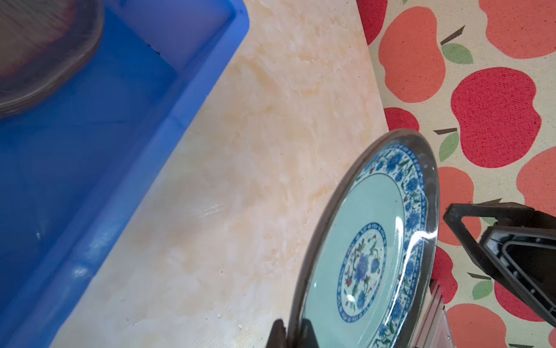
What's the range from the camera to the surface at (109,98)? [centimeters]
20.3 cm

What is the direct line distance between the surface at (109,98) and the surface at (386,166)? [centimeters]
20.8 cm

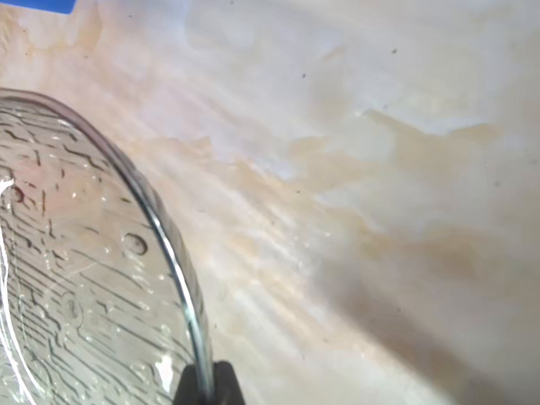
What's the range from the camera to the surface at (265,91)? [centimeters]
11.9 cm

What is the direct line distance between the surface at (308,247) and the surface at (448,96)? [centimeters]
5.4 cm

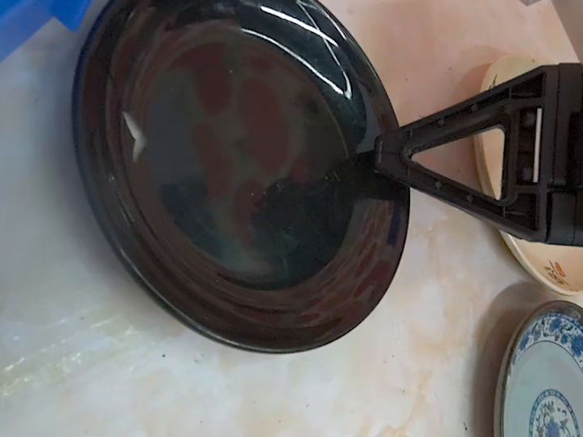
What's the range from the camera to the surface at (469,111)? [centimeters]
23.4 cm

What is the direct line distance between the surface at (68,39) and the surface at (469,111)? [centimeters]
16.2 cm

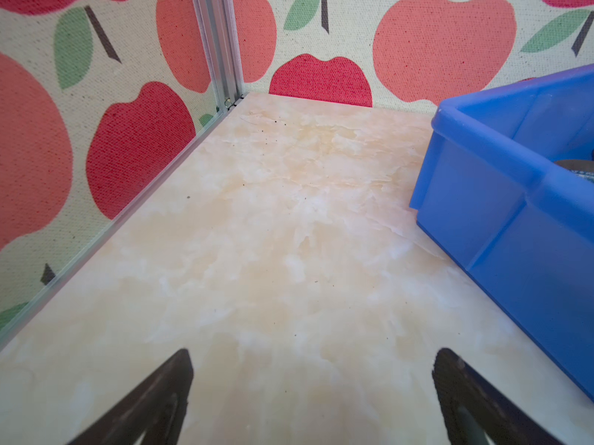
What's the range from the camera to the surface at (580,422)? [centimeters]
12.3 cm

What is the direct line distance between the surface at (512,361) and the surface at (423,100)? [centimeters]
37.2 cm

